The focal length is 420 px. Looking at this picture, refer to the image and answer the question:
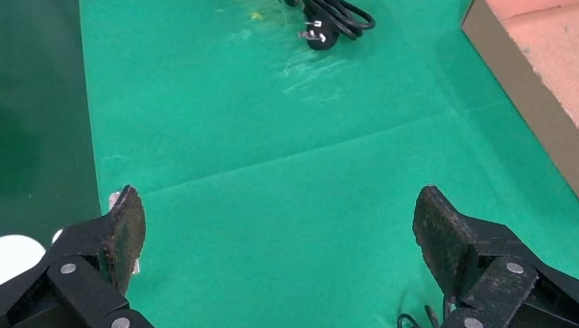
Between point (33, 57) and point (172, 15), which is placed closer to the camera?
point (172, 15)

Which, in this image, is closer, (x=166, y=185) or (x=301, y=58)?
(x=166, y=185)

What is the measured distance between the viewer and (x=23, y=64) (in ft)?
4.621

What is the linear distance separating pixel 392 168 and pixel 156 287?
0.214 meters

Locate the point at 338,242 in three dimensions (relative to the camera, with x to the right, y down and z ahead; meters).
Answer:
(0.037, 0.060, 0.327)

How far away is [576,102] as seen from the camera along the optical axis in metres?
0.420

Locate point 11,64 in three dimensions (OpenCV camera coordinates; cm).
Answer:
(-99.2, -35.6, 140.4)

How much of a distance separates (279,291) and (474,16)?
0.334 metres

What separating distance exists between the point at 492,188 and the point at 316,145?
0.150m

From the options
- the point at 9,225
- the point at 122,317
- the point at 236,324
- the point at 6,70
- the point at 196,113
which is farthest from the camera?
the point at 6,70

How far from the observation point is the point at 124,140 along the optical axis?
35.7 cm

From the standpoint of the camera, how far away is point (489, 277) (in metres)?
0.098

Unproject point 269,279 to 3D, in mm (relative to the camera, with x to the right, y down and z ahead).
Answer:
(-15, 85, 307)

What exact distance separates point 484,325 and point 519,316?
0.024 m

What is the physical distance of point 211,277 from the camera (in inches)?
11.93

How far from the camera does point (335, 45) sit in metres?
0.432

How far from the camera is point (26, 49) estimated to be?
1.445 m

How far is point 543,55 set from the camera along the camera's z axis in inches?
17.56

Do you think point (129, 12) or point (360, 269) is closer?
point (360, 269)

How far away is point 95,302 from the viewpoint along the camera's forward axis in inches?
3.26

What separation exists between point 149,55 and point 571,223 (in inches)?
15.94

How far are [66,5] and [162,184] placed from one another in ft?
5.196

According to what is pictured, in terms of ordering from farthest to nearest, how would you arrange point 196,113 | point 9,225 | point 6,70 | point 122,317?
point 6,70 > point 9,225 > point 196,113 > point 122,317
